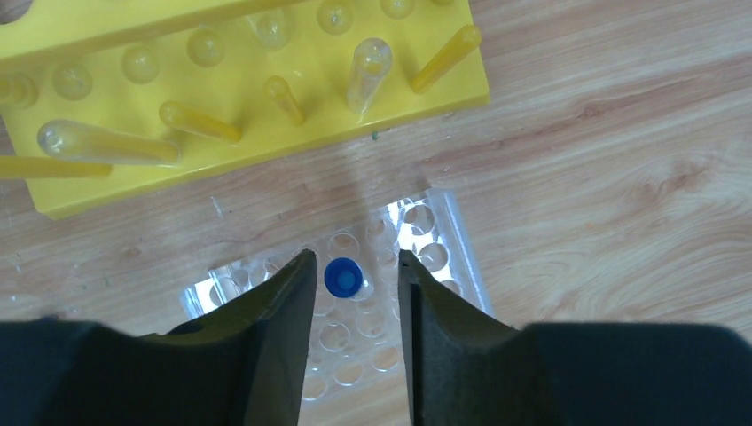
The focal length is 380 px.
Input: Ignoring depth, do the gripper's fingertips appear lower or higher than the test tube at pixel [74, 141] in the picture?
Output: In the picture, the gripper's fingertips appear lower than the test tube at pixel [74, 141].
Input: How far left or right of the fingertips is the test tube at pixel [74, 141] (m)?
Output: 0.08 meters left, approximately.
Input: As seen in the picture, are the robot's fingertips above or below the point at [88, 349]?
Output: In the picture, the robot's fingertips are above the point at [88, 349].
